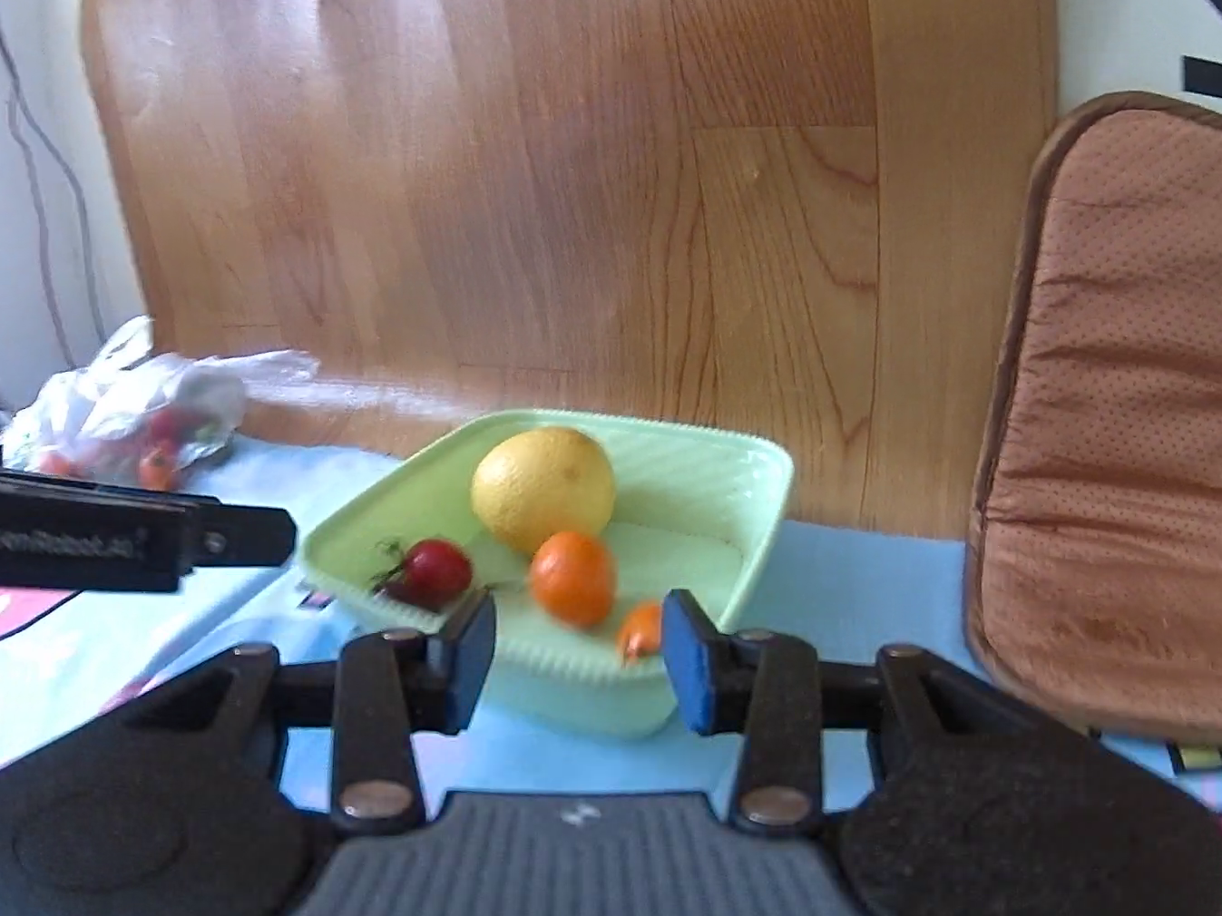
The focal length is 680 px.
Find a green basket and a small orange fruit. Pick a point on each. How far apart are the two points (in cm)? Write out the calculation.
Green basket: at (699, 496), depth ≈ 32.9 cm
Small orange fruit: at (573, 570), depth ≈ 26.6 cm
Gap in the image plane ≈ 6.6 cm
Depth gap = 32.9 − 26.6 = 6.3 cm
Total distance = √(gap in the image plane² + depth gap²) = √(6.6² + 6.3²) = 9.1 cm
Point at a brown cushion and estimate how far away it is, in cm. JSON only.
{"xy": [1143, 566], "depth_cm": 24.2}
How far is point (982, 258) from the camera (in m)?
0.28
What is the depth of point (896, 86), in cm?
24.8
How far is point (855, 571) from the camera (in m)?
0.30
